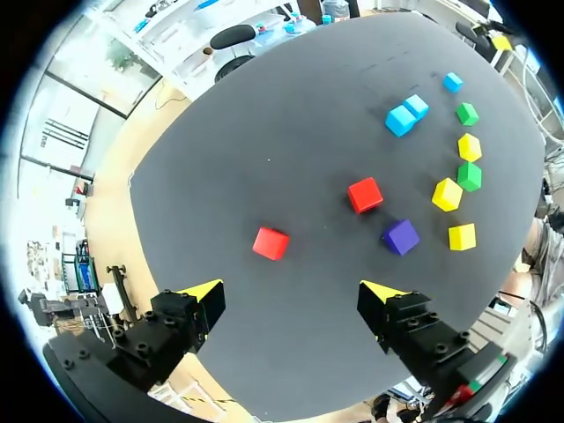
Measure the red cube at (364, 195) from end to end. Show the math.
Physical size: about 3.2 cm
Edges: (358, 181), (370, 208)
Apparent size = sqrt((370 - 358)^2 + (208 - 181)^2) = 30 px
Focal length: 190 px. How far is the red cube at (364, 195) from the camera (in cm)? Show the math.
Distance = focal length * physical size / apparent size = 190 * 3.2 / 30 = 20.3 cm
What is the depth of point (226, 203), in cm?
26.4
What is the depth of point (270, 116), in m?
0.267
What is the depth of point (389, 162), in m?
0.217
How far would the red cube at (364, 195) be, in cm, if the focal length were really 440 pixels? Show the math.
Distance = focal length * physical size / apparent size = 440 * 3.2 / 30 = 46.9 cm
